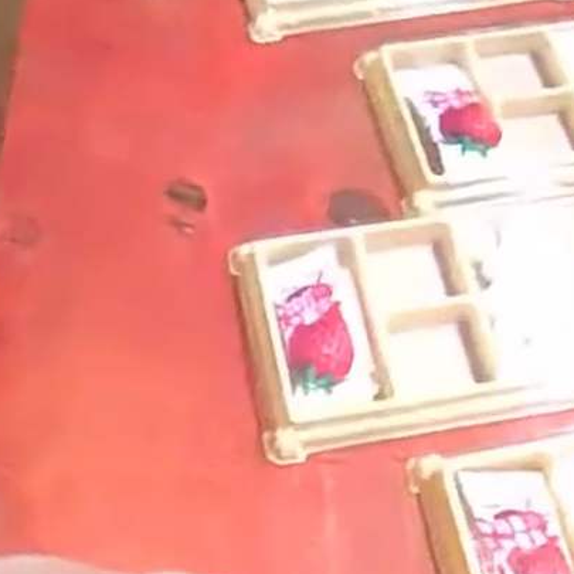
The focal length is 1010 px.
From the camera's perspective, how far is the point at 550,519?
289 millimetres

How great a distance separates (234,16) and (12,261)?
0.142 meters

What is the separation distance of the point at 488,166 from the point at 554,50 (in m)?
0.073

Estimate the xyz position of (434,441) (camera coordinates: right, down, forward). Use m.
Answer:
(0.046, 0.048, 0.308)

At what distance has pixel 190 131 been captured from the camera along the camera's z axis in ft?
1.257

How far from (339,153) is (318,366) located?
0.310 ft

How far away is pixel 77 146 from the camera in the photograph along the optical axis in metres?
0.372

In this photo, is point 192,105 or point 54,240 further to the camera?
point 192,105

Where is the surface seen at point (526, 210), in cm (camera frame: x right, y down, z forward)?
(8.4, -2.7, 35.1)

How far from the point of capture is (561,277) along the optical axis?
33.4 cm

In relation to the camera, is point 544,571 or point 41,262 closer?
point 544,571

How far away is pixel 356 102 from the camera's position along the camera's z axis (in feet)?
1.269

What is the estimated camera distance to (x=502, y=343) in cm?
32.0

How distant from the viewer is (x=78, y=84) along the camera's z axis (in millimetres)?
392

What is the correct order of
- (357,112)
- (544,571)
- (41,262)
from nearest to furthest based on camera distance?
(544,571)
(41,262)
(357,112)

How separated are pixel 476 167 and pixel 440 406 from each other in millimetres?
97

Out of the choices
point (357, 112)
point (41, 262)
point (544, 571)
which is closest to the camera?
point (544, 571)

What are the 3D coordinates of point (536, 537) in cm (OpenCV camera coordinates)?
(7.2, 7.3, 28.5)

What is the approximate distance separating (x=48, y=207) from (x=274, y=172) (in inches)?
3.19

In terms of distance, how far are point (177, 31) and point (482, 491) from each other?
0.227m

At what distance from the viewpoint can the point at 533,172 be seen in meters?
0.360

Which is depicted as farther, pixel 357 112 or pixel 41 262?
pixel 357 112

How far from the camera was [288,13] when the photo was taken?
16.18 inches
